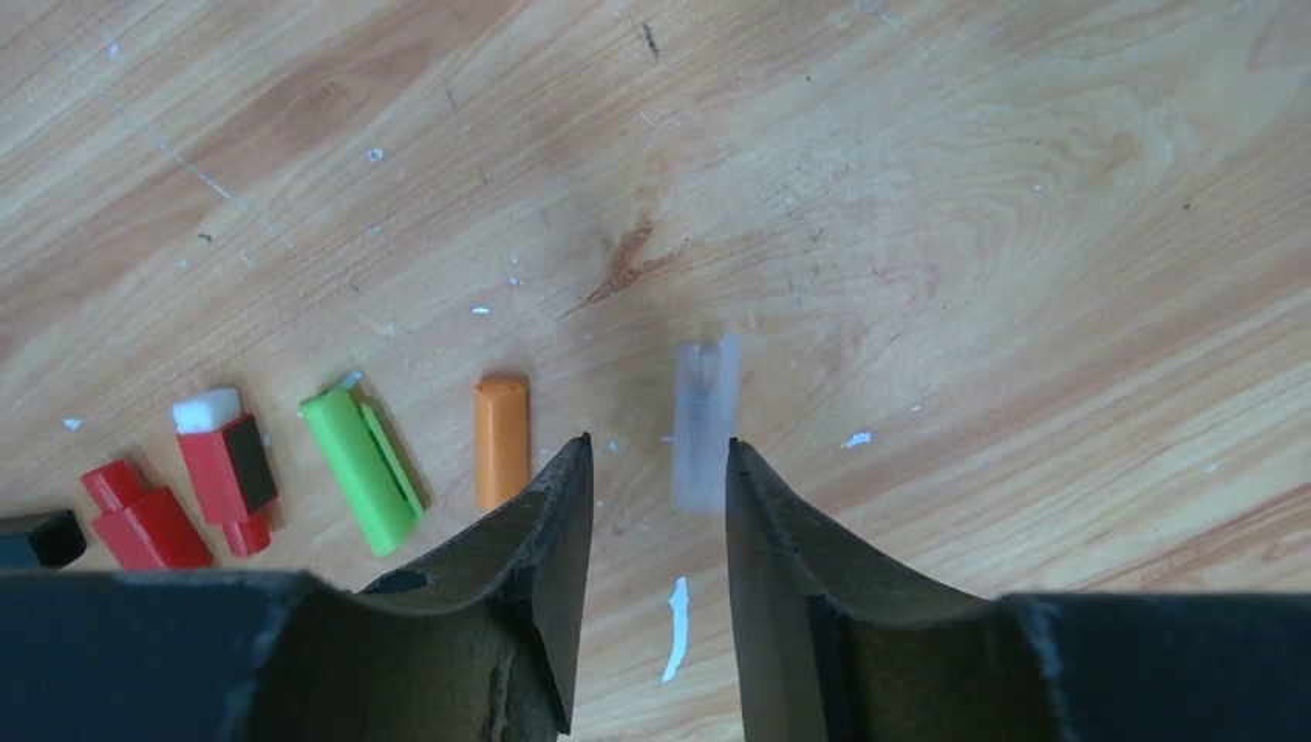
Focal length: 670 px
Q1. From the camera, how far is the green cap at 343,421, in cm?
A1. 15.4 centimetres.

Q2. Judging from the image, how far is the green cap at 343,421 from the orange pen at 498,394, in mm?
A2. 37 millimetres.

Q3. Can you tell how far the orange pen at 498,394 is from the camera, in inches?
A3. 6.1 inches.

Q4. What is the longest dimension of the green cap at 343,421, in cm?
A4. 4.0 centimetres.

